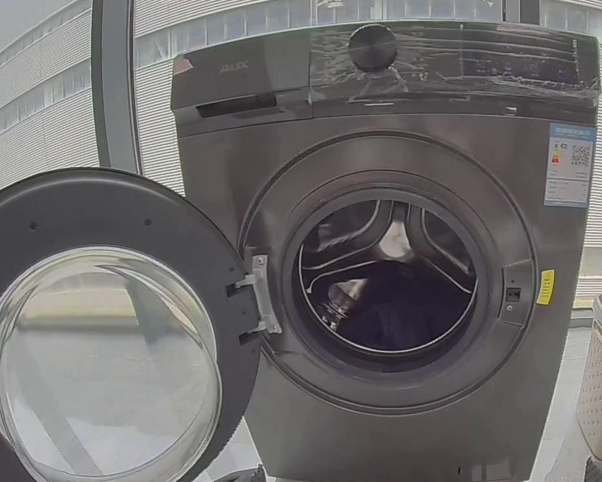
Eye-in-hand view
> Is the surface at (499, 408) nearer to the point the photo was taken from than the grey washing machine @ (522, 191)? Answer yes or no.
no
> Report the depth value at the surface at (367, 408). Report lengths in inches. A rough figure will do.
21 inches
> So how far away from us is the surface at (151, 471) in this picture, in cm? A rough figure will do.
39 centimeters
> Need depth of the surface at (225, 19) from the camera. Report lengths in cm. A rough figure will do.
120 centimeters
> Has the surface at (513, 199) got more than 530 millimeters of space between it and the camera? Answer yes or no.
no
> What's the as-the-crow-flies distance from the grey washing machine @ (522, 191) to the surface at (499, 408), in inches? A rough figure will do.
15 inches
